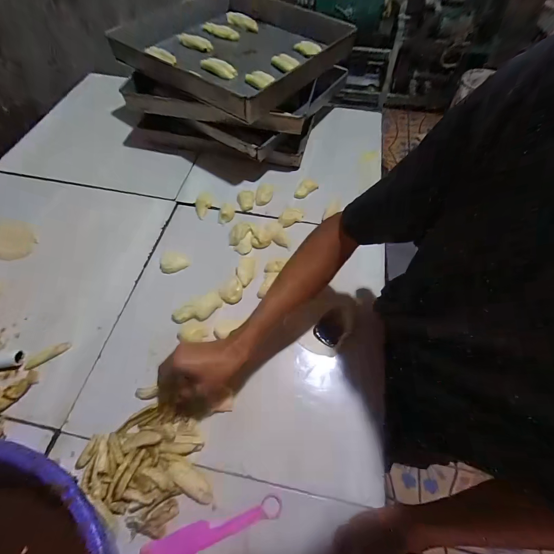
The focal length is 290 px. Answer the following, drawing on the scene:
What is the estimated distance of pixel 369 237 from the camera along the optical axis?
0.404 meters

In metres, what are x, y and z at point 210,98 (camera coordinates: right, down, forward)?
(-0.146, -0.393, 0.619)

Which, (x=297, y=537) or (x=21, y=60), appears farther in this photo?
(x=21, y=60)

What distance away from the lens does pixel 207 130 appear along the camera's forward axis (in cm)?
70.4

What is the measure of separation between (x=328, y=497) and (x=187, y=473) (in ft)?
0.663

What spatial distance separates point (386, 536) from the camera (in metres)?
0.373

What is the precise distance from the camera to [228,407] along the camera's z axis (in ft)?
1.514

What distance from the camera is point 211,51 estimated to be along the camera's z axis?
0.825 m

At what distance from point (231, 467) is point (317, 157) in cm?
94.1

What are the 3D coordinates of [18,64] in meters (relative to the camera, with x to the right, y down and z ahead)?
(-0.727, -0.601, 0.797)

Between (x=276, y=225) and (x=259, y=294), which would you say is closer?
(x=259, y=294)

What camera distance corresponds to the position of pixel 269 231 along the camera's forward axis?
64.0cm

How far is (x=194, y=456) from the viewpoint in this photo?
0.422 metres

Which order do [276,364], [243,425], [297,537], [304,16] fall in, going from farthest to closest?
[304,16]
[276,364]
[243,425]
[297,537]

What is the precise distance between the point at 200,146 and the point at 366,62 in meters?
0.526

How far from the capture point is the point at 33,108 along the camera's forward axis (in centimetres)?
92.0

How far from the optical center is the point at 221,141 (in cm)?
72.0

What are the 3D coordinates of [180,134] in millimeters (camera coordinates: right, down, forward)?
(-255, -378, 749)

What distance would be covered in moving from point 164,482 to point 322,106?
36.95 inches

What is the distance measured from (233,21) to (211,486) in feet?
3.875

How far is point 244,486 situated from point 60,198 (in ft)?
2.360

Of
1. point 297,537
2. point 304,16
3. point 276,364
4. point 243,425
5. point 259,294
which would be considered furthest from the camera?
point 304,16

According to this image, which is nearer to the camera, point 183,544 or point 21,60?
point 183,544
